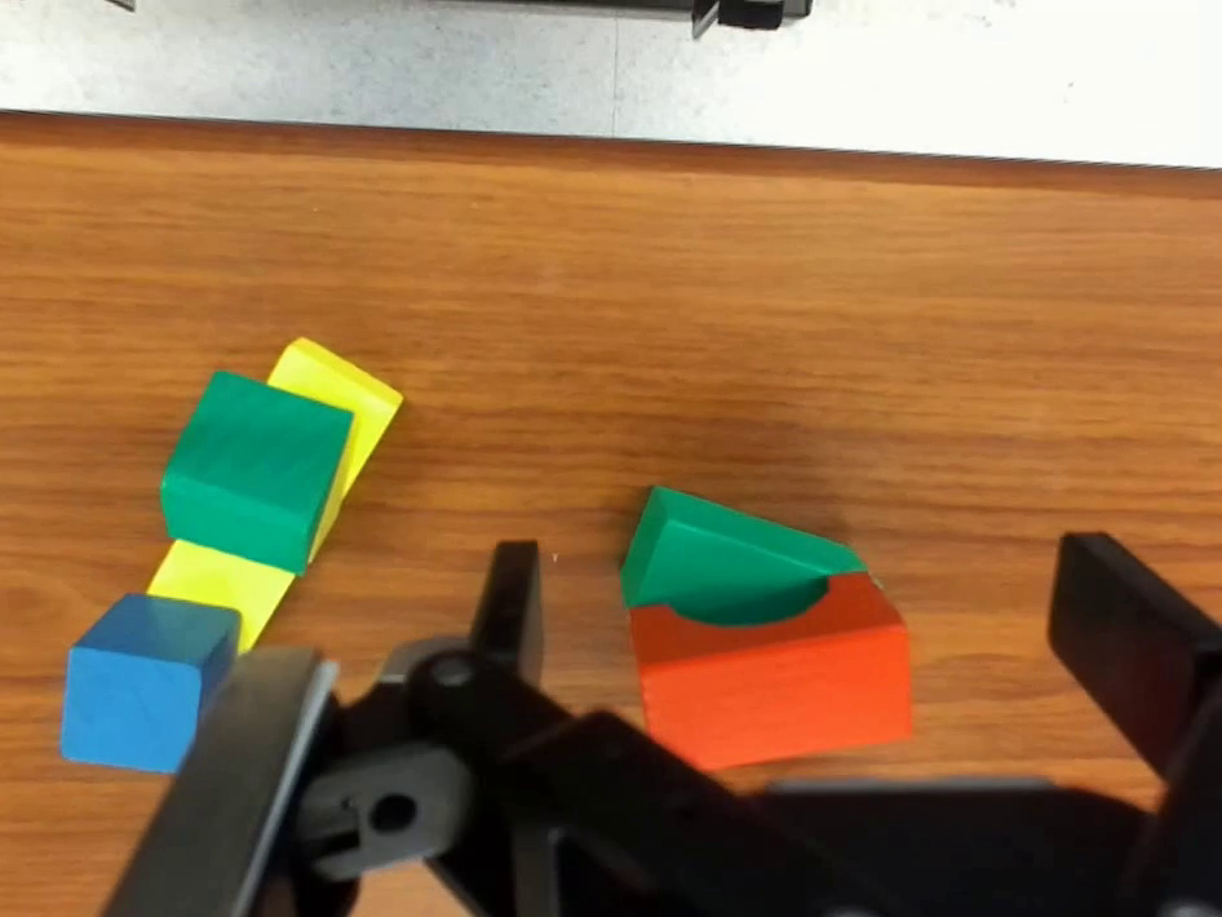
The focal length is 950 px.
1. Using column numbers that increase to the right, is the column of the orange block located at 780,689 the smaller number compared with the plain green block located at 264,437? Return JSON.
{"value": "no"}
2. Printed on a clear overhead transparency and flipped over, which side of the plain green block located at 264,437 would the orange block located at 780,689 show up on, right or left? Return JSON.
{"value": "left"}
